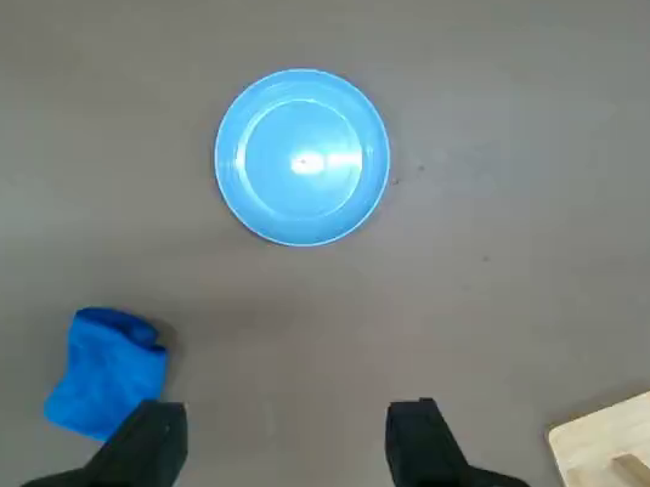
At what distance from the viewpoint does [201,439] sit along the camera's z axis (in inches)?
23.31

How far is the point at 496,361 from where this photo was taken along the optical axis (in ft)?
1.94

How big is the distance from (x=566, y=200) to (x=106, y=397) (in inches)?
23.67

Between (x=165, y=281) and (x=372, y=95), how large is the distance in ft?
1.09

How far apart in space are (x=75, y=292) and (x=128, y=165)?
169 millimetres

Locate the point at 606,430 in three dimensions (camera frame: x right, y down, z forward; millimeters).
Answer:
(366, 243, 601)

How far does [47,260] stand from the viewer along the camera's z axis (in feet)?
1.84

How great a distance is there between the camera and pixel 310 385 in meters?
0.59

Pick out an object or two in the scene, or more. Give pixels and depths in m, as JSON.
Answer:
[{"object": "plate", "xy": [303, 158], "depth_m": 0.553}, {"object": "worktop", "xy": [533, 111], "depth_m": 0.560}, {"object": "blue cloth", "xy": [107, 369], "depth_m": 0.539}]

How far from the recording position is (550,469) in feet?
2.00

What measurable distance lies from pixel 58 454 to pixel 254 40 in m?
0.57

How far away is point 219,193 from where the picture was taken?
22.04 inches

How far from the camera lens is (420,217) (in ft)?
1.87

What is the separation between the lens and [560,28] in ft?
1.81

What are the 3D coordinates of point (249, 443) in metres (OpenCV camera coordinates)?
(-0.097, 0.259, 0.594)
